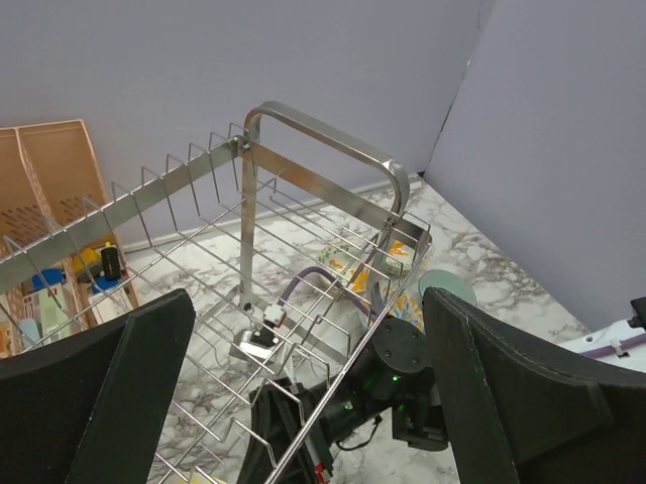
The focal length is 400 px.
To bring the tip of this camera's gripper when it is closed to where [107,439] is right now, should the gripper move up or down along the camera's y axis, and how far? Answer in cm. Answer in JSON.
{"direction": "down", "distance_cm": 2.7}

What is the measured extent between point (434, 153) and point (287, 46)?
583 millimetres

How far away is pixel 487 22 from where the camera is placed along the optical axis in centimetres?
88.0

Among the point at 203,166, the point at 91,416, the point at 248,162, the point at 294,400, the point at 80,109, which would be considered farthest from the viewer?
the point at 80,109

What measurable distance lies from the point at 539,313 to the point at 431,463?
16.89 inches

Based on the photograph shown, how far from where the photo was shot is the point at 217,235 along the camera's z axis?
85.4 centimetres

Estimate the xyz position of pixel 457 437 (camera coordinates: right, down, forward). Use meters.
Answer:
(0.038, 0.054, 0.112)

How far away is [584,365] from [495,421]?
0.92 inches

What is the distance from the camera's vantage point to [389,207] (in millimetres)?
1004

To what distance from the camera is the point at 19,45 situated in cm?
49.9

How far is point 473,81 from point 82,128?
0.838m

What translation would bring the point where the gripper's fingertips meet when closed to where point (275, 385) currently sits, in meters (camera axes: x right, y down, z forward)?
(-0.040, 0.108, 0.211)

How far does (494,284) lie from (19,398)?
91.6cm

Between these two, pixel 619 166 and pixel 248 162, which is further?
pixel 619 166

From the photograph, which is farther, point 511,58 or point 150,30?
point 511,58

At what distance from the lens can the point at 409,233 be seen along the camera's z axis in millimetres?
396

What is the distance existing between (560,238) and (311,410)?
76.1cm

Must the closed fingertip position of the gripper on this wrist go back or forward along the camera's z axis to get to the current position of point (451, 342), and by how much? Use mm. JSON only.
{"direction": "back", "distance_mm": 33}

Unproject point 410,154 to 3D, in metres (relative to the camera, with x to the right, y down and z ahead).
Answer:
(0.228, -0.252, 1.076)

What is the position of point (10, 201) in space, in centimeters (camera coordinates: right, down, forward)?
(-48.8, -7.1, 60.3)

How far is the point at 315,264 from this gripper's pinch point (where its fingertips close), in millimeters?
675

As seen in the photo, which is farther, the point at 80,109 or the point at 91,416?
the point at 80,109

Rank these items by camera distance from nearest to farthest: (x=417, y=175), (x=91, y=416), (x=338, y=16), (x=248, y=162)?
(x=91, y=416), (x=248, y=162), (x=338, y=16), (x=417, y=175)

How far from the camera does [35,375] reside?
0.073 metres

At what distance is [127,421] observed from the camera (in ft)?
0.335

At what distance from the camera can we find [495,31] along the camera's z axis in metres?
0.869

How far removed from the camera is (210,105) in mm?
682
